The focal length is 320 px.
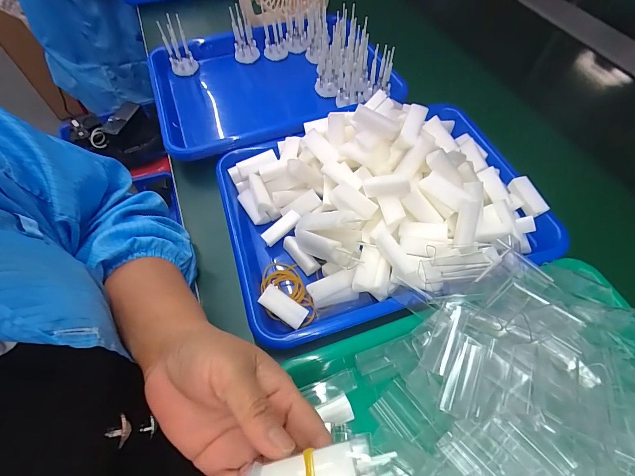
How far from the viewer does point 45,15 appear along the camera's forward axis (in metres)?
0.824

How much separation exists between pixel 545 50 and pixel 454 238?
1100 millimetres

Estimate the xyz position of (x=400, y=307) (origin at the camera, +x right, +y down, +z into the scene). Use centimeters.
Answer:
(7.5, 6.3, 29.5)

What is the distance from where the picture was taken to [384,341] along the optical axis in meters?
0.283

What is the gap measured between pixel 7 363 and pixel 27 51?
145.1cm

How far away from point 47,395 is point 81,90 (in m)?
1.132

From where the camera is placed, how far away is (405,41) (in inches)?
41.76

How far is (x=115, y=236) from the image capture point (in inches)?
10.92

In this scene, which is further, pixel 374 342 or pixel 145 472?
pixel 374 342

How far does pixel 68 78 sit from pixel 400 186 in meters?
1.120

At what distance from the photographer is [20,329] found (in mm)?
154

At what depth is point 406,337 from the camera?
284 mm

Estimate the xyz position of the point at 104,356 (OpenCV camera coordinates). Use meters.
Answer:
(-0.135, 0.075, 0.207)

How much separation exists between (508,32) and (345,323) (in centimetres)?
106.8

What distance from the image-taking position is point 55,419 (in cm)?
17.8

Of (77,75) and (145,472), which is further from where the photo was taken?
(77,75)

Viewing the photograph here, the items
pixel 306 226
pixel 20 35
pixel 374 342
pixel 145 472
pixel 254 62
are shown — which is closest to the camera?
pixel 145 472

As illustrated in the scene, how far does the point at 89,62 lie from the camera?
3.052ft

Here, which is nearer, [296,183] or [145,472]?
[145,472]

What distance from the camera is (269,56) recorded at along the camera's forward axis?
1.745ft

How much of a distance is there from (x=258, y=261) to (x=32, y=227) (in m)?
0.185

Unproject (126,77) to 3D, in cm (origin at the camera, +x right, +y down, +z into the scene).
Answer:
(-59.3, -49.8, 100.8)

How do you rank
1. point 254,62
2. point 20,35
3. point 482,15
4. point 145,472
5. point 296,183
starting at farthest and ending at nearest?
1. point 20,35
2. point 482,15
3. point 254,62
4. point 296,183
5. point 145,472
